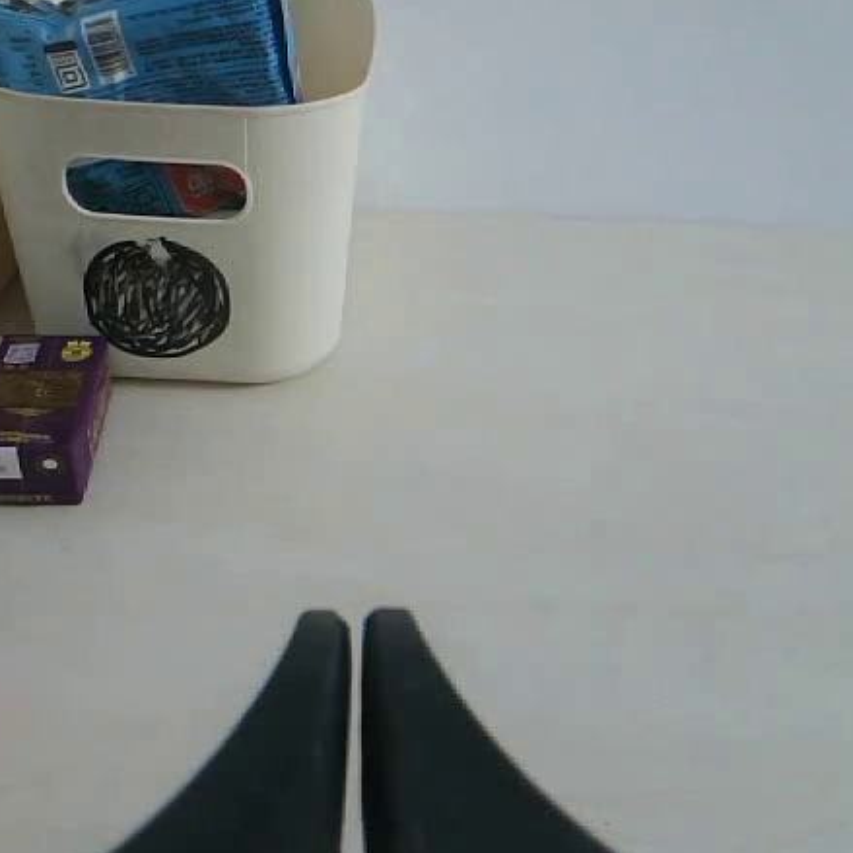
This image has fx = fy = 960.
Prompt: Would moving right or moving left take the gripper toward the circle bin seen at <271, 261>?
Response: Left.

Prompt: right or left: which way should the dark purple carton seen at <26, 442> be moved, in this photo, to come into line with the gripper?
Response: Right.

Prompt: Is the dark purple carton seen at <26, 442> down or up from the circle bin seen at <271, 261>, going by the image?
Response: Down.

